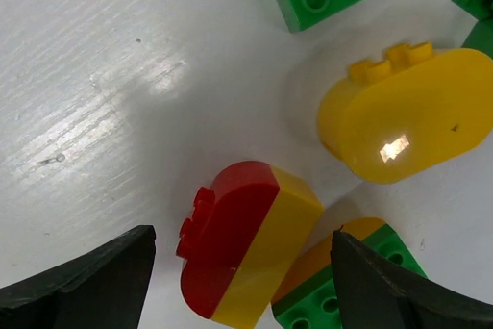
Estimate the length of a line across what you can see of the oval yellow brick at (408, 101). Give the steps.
Real size ≈ 4.8 cm
Edges: (386, 51), (435, 163)
Size in the image = √((435 − 386)² + (163 − 51)²) = 122 px
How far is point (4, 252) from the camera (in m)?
0.167
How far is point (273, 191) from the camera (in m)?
0.138
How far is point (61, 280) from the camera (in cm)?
9.0
